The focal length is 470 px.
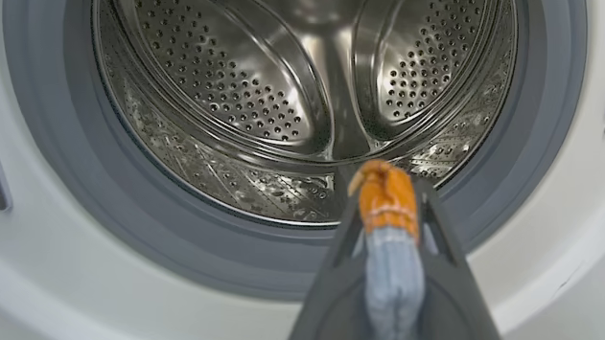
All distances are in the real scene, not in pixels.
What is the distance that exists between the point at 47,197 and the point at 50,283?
0.210 ft

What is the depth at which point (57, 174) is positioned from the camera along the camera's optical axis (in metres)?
0.313

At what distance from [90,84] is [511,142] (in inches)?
10.94

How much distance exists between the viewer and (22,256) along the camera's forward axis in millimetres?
340

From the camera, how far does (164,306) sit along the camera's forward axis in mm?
366

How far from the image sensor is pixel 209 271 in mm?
352

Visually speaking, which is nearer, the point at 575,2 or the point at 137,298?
the point at 575,2

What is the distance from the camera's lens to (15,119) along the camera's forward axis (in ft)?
0.964

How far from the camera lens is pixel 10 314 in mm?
341

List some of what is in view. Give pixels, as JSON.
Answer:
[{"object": "orange hem", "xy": [388, 210]}]

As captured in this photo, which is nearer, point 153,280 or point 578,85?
point 578,85

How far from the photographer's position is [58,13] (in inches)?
10.17

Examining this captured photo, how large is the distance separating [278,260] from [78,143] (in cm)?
15.2

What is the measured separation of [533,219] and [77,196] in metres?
0.306

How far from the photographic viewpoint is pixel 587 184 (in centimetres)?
31.7

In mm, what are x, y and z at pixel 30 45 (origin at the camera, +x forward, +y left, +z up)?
(267, 139, 65)

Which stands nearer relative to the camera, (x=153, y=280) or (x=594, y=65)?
(x=594, y=65)

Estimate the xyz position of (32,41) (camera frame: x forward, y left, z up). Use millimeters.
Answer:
(266, 137, 67)
